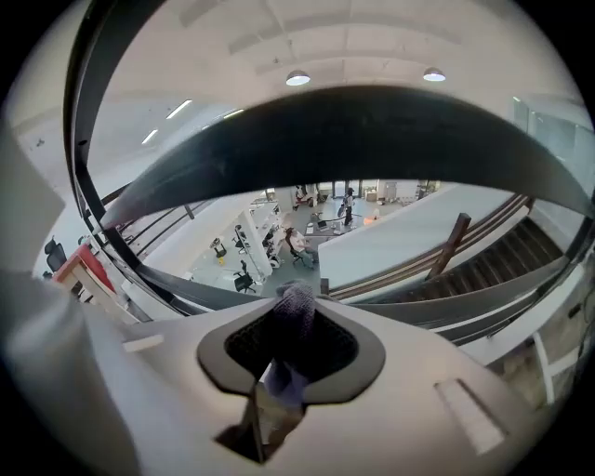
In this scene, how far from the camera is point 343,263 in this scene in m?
2.08

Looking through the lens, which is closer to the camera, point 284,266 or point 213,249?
point 284,266

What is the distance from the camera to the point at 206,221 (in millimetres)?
1969

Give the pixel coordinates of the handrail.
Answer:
(344, 130)

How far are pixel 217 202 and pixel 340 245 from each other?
227.4cm

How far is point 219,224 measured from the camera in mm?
2188

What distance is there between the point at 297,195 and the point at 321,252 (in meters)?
5.85

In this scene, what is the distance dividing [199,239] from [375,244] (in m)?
2.47

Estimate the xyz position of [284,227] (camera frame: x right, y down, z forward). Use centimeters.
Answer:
(-55.4, -28.5, 587.0)

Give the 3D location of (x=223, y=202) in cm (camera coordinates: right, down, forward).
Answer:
(-137.6, -59.7, 242.7)

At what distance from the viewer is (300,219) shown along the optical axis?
6.58m

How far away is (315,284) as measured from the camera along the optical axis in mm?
3749

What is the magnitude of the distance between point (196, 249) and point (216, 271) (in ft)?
12.57

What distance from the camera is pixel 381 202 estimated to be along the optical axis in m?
6.66

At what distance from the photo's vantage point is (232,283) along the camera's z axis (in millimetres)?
4392

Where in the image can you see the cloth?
(290, 325)

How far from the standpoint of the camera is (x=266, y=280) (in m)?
4.16

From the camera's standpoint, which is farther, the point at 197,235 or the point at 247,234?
the point at 247,234
